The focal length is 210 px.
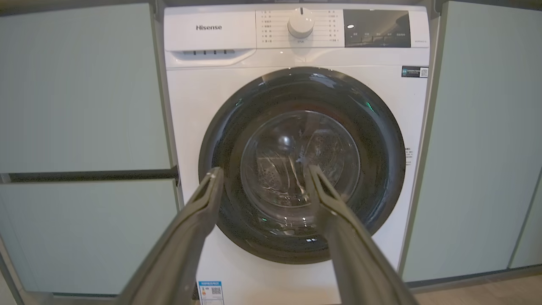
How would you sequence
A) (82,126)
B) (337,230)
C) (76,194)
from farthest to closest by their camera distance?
(76,194) → (82,126) → (337,230)

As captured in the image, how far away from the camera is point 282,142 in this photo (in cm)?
50.8

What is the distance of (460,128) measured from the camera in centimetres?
52.0

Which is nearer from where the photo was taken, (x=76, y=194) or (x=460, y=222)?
(x=76, y=194)

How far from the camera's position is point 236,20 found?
431mm

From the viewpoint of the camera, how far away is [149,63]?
0.440m

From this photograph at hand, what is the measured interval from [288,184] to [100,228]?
20.04 inches

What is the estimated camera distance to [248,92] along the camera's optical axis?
43.6 cm

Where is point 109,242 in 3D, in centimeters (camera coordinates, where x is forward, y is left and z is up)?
(54.5, 43.1, -26.0)

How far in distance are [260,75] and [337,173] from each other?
306 mm

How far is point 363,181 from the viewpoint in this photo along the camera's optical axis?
50.8 cm

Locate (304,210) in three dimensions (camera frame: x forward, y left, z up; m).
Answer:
(0.546, -0.091, -0.168)

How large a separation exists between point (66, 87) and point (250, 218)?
516mm

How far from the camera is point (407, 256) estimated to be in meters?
0.597

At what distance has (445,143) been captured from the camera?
525 mm

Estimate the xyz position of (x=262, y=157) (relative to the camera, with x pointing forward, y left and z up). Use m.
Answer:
(0.513, 0.017, -0.028)

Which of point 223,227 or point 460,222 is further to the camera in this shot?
point 460,222

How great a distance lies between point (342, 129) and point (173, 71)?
401 millimetres

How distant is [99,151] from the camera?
18.93 inches

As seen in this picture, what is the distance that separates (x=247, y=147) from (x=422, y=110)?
1.418ft

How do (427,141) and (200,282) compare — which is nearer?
(427,141)

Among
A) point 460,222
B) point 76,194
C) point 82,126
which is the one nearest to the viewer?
point 82,126

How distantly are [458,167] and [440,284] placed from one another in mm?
402
